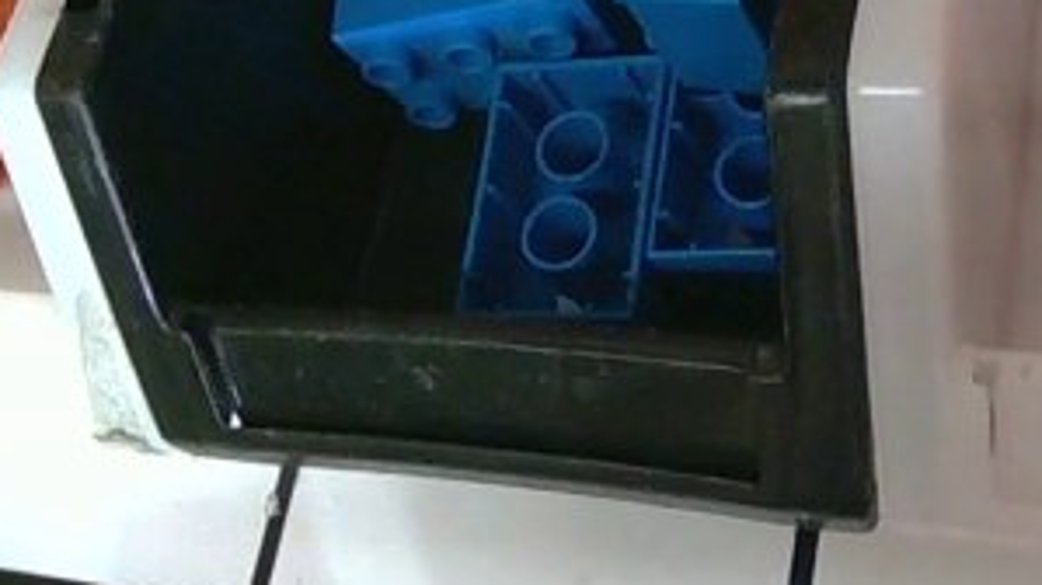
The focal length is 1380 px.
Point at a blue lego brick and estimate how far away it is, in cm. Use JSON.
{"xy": [555, 238], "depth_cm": 23.1}
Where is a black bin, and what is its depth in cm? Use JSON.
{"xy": [277, 228], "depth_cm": 23.7}
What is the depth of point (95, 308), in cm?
21.7
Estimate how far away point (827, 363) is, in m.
0.176
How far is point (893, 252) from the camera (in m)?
0.165
